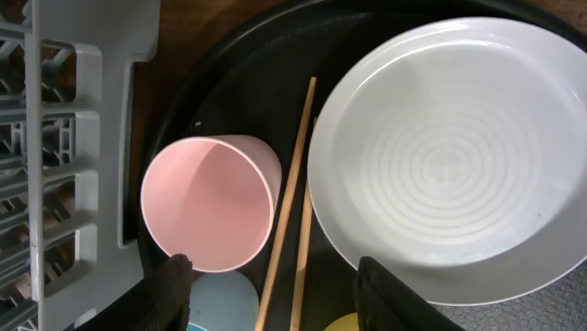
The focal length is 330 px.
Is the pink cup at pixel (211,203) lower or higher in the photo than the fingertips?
Higher
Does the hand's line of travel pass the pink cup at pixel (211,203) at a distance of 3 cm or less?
No
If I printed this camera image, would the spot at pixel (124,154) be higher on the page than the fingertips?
Yes
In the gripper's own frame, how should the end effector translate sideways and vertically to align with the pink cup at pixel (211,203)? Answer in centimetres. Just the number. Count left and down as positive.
[4.3, 6.0]
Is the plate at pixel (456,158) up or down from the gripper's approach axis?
down
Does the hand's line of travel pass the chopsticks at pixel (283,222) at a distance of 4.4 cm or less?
No
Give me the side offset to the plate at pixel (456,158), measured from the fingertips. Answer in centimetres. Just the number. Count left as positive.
-12.6
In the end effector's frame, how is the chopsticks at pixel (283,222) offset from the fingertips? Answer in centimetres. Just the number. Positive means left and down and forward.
[-0.9, 8.4, 13.7]
